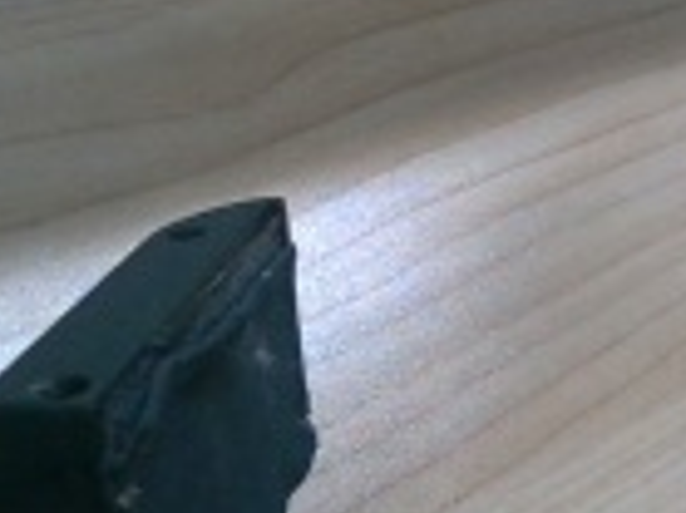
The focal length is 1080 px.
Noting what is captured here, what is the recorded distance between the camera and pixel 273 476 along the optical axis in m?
0.10

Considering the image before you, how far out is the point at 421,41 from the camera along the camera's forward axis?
0.598 ft

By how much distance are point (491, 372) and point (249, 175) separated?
0.147 feet

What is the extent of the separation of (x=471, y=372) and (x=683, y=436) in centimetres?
3.7

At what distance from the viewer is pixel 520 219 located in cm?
17.2

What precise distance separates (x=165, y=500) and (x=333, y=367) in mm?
71

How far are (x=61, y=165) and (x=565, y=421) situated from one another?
78mm

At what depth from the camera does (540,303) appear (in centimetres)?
16.6

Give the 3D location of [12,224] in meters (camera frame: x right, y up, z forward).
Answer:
(-0.040, 0.004, 0.149)

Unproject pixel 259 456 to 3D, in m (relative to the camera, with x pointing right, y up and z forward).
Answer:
(-0.007, -0.018, 0.101)

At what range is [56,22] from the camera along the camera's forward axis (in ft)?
0.54

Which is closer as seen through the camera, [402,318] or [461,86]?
[402,318]

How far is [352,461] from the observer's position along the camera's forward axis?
14.6cm

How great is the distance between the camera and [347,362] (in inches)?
6.00

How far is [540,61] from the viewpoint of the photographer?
0.19 meters

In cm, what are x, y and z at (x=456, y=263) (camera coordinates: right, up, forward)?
(1.8, -0.1, 16.5)

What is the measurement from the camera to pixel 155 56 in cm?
16.6

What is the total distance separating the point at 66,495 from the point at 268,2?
11.5 centimetres

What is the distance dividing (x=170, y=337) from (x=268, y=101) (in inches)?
3.51
